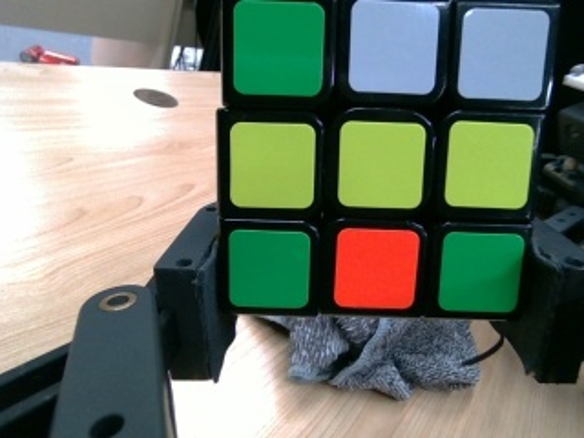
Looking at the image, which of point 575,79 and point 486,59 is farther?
point 575,79

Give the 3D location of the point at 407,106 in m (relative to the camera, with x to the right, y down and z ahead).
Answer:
(0.022, -0.021, 0.073)

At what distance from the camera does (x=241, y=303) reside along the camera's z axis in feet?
0.276

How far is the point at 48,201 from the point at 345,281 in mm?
250

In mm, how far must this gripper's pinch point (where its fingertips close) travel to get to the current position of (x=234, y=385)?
127

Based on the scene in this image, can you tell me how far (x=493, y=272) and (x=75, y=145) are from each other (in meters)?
0.338

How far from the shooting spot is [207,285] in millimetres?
77

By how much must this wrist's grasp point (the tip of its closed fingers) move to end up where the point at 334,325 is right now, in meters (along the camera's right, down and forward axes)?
(0.006, 0.051, 0.102)

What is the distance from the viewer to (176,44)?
1790mm

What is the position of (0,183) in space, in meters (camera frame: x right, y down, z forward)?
(-0.187, -0.023, 0.264)

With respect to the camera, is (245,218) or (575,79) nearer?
(245,218)

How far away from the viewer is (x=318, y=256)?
0.080 m

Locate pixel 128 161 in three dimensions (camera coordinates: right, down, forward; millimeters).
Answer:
(-134, -48, 334)

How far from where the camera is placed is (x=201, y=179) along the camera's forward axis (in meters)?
0.350

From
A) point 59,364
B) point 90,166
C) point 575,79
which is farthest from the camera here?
point 90,166

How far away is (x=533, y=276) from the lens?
74 mm

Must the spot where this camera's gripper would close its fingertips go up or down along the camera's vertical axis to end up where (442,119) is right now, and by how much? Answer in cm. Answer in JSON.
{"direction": "up", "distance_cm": 2.5}

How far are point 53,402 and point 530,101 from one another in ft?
0.318

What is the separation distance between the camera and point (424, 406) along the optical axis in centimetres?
22.8

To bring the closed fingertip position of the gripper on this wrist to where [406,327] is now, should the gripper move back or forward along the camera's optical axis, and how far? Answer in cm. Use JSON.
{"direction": "forward", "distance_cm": 11.9}

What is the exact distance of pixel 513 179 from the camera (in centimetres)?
7.4

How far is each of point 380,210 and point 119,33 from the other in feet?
6.170

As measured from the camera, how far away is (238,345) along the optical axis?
222mm

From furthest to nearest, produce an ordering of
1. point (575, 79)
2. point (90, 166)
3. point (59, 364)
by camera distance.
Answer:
point (90, 166) > point (575, 79) > point (59, 364)

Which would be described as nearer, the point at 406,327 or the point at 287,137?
the point at 287,137

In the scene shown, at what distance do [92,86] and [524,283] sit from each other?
45.9 cm

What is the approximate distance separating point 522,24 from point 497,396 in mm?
258
